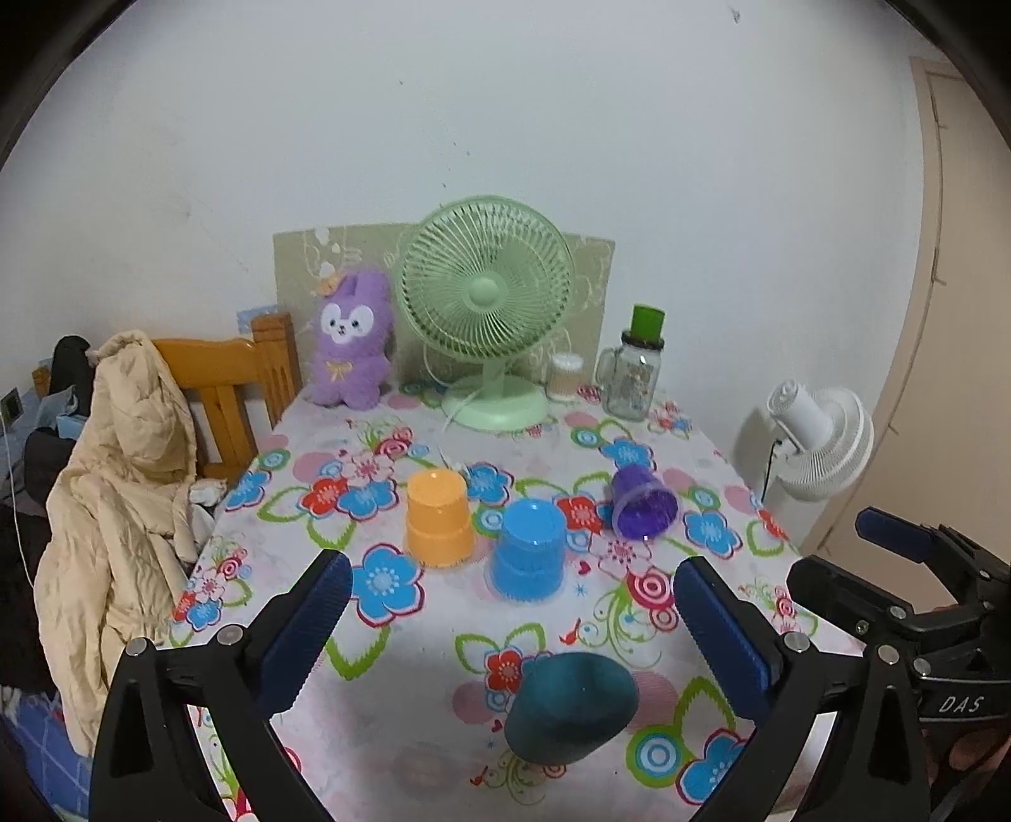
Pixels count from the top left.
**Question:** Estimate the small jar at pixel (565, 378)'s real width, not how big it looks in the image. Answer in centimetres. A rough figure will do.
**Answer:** That'd be about 7 centimetres.

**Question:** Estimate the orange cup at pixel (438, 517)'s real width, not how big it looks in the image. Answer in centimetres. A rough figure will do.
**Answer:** That'd be about 6 centimetres.

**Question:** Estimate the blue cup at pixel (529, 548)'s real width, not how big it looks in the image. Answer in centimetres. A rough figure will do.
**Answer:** That'd be about 6 centimetres.

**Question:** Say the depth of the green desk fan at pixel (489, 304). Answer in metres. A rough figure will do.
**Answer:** I'd estimate 0.43 metres.

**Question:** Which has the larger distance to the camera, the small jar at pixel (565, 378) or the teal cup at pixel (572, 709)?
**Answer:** The small jar is farther.

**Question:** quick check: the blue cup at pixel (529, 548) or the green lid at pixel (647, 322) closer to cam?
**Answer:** The blue cup is closer.

